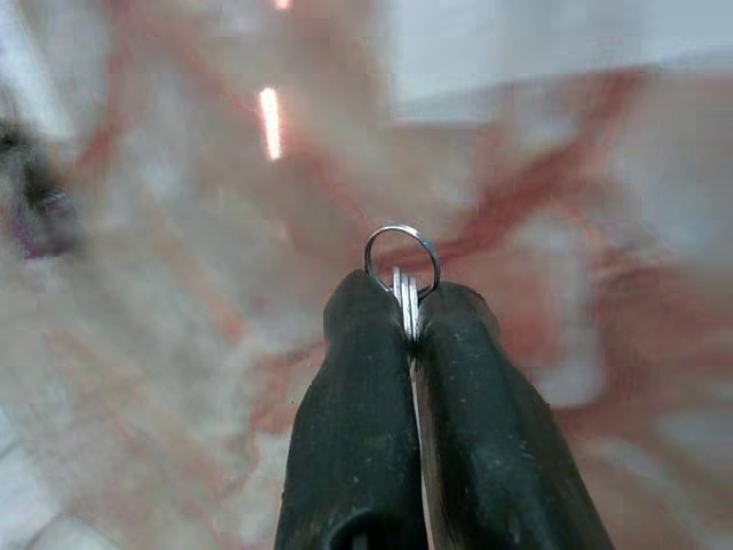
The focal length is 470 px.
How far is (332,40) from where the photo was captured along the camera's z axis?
158mm

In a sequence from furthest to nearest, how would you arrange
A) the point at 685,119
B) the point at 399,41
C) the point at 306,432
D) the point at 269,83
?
the point at 269,83, the point at 399,41, the point at 685,119, the point at 306,432

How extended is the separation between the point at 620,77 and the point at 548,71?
0.019 metres

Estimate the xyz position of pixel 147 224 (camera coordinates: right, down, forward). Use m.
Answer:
(-0.126, -0.028, 0.261)

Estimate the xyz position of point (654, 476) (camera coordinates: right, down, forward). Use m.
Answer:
(0.109, 0.078, 0.177)

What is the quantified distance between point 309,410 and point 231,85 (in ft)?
0.539

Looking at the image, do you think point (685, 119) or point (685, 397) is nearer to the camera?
point (685, 119)

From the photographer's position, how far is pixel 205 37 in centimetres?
18.3

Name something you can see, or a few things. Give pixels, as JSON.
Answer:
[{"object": "key ring", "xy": [401, 261]}]

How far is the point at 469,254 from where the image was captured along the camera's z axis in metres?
0.170

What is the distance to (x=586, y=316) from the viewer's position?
15.9 cm

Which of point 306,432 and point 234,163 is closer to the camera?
point 306,432

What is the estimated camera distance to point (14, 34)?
0.240 meters

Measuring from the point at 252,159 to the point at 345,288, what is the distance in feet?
0.414

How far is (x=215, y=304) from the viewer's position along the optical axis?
265 mm

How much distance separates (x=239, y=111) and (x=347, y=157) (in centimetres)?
5.3

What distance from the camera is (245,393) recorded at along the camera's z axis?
0.295 m

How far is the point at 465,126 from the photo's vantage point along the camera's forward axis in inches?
5.86
